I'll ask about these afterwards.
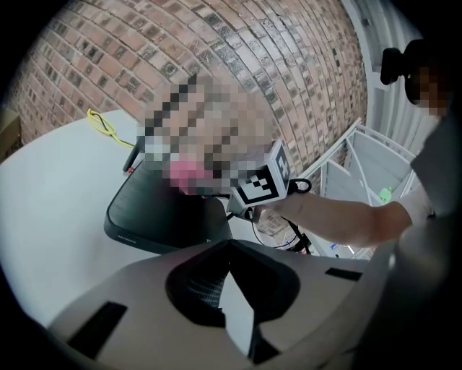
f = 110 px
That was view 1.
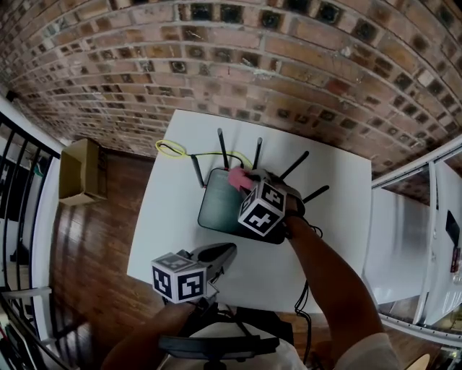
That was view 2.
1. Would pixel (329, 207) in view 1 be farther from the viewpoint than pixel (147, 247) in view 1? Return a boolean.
true
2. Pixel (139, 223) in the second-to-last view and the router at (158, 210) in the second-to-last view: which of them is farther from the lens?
The router at (158, 210) in the second-to-last view is further.
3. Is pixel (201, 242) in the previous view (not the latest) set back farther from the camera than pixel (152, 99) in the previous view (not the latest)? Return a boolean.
false
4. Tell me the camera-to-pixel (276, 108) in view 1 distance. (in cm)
Maybe 41.7 cm.
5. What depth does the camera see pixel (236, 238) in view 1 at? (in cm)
Roughly 35.3 cm from the viewpoint.
